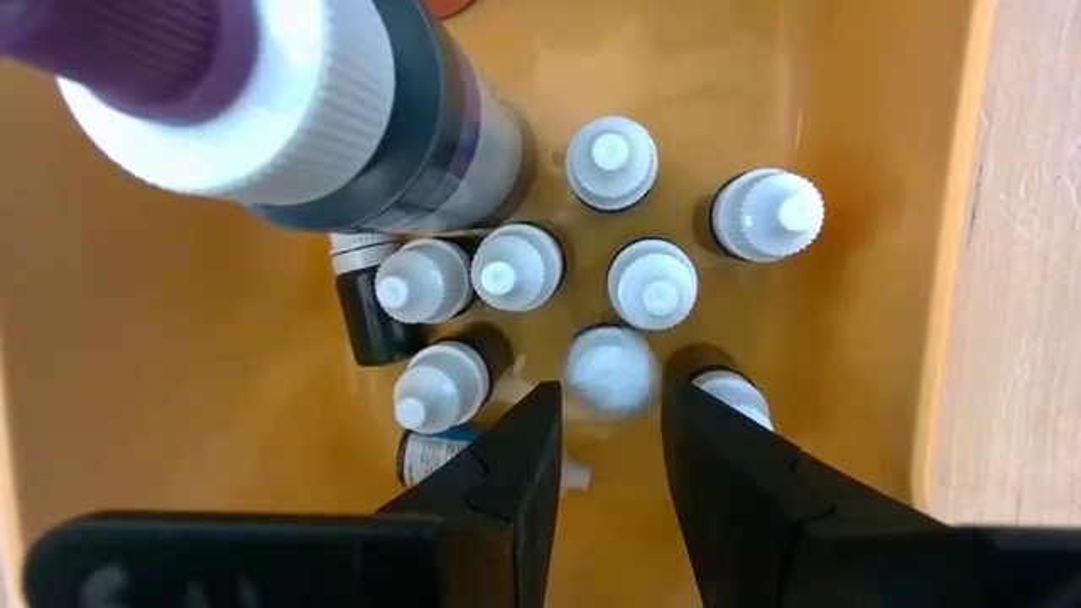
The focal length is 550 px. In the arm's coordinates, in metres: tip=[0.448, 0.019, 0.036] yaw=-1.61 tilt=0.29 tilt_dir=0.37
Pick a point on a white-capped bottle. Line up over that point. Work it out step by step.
White-capped bottle: at (608, 370)
Where the gripper would land: (596, 399)
Error right in the picture ≈ 0.003 m
Error up in the picture ≈ 0.006 m
Picture right, in the arm's axes = (cos(yaw), sin(yaw)) = (cos(-1.61), sin(-1.61)) = (-0.039, -0.999)
Picture up, in the arm's axes = (-sin(yaw), cos(yaw)) = (0.999, -0.039)
Move = error right × picture right + error up × picture up = 0.003 × (-0.039, -0.999) + 0.006 × (0.999, -0.039) = (0.006, -0.003) m
Target = tip + move = (0.448, 0.019) + (0.006, -0.003) = (0.454, 0.016) m
Length of the move = √(0.006² + (-0.003)²) = 0.007 m
Lined up to begin with (within 0.02 m)? 0.007 < 0.02, so yes
